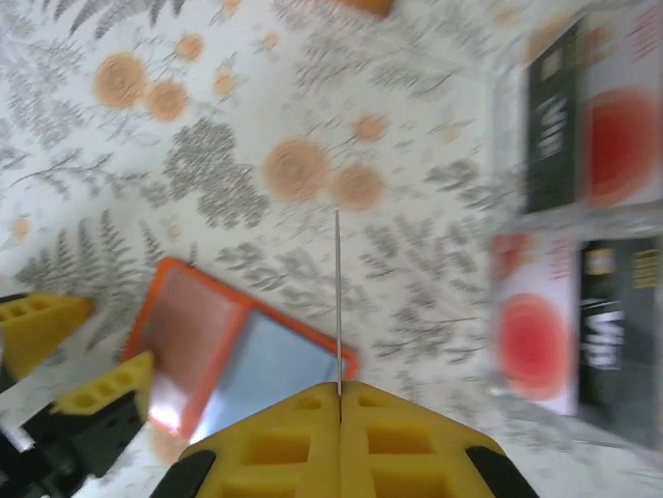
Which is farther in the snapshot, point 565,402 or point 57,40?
point 57,40

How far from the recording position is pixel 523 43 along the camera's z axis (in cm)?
23.8

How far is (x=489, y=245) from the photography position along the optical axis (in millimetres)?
237

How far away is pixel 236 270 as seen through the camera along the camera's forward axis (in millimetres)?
265

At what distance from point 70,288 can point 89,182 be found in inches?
3.05

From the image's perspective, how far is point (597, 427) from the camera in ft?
0.577

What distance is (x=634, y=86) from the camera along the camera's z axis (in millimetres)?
171

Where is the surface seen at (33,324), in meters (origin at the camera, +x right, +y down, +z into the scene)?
(-0.187, 0.047, 0.248)

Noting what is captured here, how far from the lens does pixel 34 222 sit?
29.4 cm

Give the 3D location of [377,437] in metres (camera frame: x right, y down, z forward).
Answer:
(0.008, 0.033, 0.071)

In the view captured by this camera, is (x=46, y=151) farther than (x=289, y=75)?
Yes

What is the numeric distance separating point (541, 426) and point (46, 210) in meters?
0.360

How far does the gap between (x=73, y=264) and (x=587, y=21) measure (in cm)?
34.8

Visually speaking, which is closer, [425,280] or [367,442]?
[367,442]

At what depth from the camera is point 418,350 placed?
243 mm

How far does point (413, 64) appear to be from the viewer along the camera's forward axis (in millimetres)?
249

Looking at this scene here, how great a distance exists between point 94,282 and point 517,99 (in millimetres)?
303

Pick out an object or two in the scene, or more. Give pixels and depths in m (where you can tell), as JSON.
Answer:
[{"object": "credit card", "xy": [339, 301]}, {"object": "grey-blue panel", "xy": [281, 367], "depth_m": 0.248}]
